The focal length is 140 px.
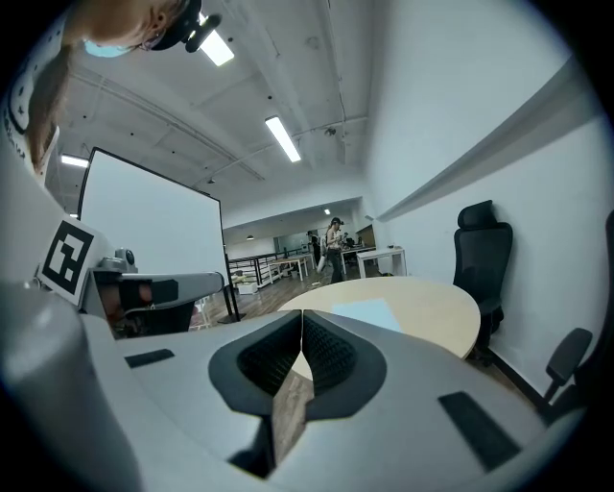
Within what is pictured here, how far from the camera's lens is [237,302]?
10.814 ft

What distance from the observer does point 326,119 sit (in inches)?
88.16

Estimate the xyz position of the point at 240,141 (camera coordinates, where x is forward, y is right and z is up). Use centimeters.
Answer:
(264.5, -131.7, 213.0)

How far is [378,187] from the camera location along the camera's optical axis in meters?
2.57

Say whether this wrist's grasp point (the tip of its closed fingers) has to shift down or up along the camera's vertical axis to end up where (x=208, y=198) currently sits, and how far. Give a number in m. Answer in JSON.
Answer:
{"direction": "up", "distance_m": 0.469}

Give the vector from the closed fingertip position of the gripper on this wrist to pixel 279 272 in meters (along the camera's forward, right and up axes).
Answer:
(5.260, -0.816, -1.157)

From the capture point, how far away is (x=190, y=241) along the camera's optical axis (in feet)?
3.29

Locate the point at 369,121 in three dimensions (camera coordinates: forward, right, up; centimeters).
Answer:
(190.4, 115.4, 200.2)

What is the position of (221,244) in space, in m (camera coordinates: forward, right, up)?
(1.366, -0.816, -0.043)

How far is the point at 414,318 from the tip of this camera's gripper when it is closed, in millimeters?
615

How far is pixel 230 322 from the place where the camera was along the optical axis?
2.10m

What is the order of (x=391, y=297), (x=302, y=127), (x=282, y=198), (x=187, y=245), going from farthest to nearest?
(x=282, y=198) > (x=302, y=127) > (x=187, y=245) > (x=391, y=297)

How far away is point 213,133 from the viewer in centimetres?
217.7

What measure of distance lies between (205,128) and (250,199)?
2.58 metres

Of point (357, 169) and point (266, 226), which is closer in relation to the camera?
point (357, 169)

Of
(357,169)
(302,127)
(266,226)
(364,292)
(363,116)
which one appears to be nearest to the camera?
(364,292)

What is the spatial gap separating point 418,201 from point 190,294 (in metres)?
2.16

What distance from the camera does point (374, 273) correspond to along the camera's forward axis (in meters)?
3.74

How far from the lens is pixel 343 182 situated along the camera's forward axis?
365.2cm

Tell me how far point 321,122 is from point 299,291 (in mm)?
3760

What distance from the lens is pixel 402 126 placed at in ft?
3.69

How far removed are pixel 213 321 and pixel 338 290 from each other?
2497mm

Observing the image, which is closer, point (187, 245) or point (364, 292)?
point (364, 292)

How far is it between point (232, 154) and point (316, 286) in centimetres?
388.5

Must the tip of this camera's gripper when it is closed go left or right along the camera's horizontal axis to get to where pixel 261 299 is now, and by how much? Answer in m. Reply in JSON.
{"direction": "left", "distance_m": 0.971}

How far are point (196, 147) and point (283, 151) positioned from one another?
2074mm

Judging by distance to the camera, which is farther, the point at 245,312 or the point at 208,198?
the point at 245,312
